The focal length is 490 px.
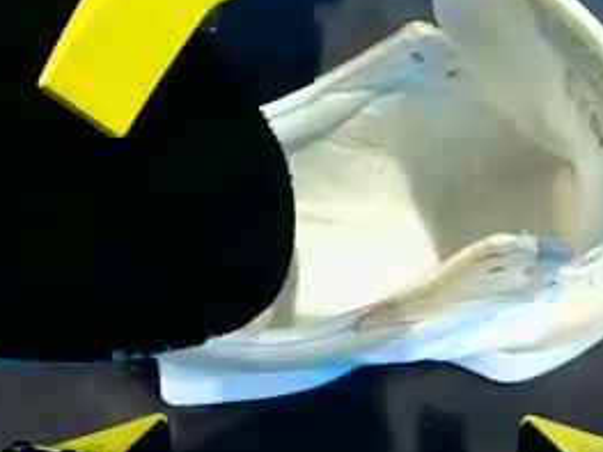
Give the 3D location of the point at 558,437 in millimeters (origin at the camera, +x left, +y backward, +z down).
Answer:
(-51, -81, 42)

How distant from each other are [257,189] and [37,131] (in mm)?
57

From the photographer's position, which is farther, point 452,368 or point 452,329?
point 452,368

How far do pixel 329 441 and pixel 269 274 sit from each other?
0.113 meters

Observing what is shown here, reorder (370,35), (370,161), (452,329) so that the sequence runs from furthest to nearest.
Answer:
1. (370,35)
2. (370,161)
3. (452,329)

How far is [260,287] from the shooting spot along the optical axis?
0.115 metres

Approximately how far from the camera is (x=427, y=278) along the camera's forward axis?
0.385 feet

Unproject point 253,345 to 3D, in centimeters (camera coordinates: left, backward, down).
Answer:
(1.4, -13.2, 3.3)

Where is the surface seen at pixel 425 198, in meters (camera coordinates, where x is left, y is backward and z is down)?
(-0.051, -0.197, -0.012)

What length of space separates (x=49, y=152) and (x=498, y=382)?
204mm

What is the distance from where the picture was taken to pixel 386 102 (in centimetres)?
16.0

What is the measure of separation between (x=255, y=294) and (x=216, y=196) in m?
0.025

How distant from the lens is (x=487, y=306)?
0.434ft

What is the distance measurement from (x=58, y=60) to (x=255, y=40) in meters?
0.235

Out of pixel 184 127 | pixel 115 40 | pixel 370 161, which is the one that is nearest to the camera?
pixel 115 40

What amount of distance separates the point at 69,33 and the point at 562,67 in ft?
0.352

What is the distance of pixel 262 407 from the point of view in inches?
7.97

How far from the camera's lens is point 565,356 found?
0.645 ft

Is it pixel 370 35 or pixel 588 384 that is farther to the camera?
pixel 370 35

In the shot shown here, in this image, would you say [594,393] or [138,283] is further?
[594,393]

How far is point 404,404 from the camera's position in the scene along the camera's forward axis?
0.660 ft

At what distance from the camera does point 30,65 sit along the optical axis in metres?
0.073

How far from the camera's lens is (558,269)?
0.410 feet
